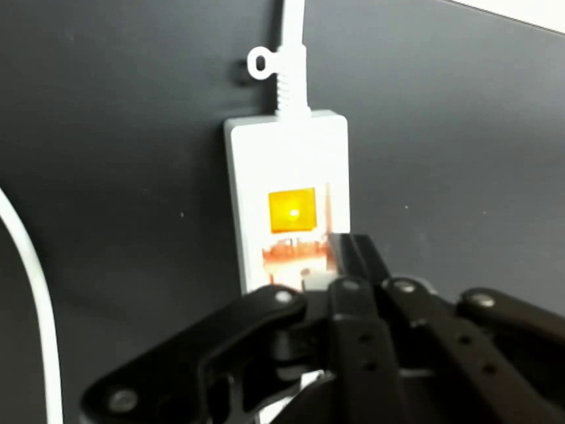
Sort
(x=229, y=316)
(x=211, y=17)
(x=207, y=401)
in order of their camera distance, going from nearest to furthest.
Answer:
(x=207, y=401), (x=229, y=316), (x=211, y=17)

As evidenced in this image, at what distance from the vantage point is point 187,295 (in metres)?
0.254

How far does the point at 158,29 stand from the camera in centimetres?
21.3

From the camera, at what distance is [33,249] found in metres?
0.229

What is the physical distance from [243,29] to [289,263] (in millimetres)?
111

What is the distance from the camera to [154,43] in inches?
8.46

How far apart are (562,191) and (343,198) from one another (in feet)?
0.471

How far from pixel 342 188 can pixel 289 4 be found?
0.285 ft

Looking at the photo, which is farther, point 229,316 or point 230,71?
point 230,71

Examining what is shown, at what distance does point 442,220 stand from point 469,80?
2.98 inches

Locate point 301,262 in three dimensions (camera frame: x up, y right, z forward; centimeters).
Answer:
(-2.4, 0.9, 22.8)

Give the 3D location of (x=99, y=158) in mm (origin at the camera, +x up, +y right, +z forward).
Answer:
(25, -86, 224)

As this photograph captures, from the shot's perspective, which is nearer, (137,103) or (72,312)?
(137,103)

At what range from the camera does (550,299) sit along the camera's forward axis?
30.4 centimetres

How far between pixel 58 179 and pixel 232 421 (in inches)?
6.40

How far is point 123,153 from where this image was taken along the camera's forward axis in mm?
226

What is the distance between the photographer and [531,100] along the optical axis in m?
0.262

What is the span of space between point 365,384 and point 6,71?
0.203 meters

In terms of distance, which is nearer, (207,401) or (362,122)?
(207,401)

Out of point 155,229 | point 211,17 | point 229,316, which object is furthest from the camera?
point 155,229

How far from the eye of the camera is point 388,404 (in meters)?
0.078

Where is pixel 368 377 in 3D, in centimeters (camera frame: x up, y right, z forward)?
(-3.0, 1.5, 8.6)

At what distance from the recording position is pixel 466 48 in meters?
0.246
